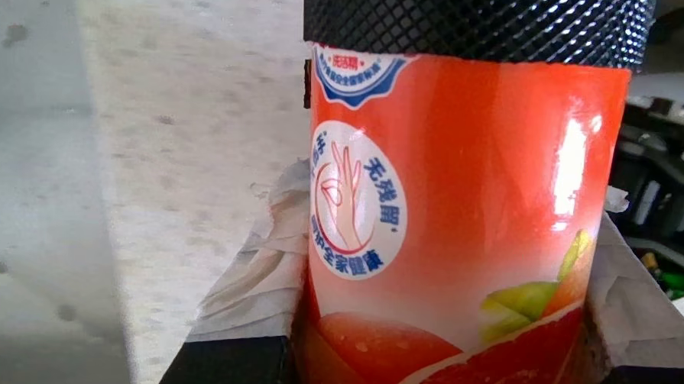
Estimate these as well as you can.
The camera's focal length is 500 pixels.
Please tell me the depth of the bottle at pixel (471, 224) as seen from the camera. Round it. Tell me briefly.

About 7 cm from the camera.

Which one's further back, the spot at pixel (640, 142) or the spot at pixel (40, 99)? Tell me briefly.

The more distant is the spot at pixel (640, 142).

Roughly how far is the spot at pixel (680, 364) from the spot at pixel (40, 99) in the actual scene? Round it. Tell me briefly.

Roughly 42 cm in a straight line.

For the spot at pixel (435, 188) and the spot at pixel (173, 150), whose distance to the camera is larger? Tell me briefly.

It's the spot at pixel (173, 150).

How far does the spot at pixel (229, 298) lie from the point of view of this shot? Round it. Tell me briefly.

9 cm, roughly.

